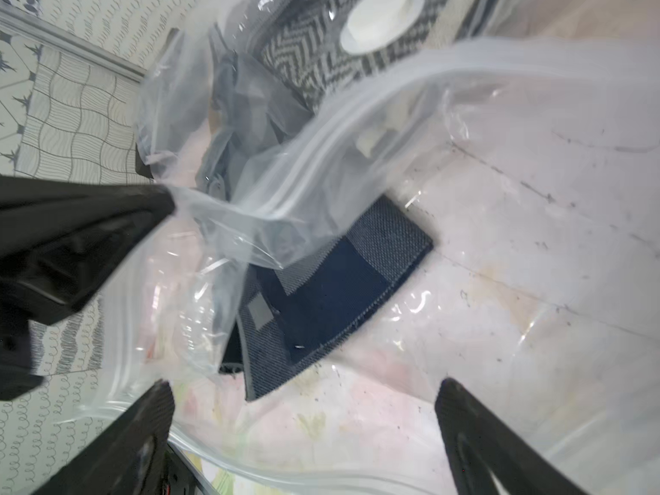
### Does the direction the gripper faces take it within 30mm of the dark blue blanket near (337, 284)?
No

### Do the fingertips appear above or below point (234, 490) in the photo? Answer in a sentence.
The fingertips appear above point (234, 490) in the photo.

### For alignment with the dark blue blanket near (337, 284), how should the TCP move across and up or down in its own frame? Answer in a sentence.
Move the gripper 29mm right and 54mm down.

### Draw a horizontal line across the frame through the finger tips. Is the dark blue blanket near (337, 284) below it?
No.

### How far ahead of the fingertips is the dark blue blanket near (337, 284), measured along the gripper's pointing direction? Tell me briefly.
About 133mm.

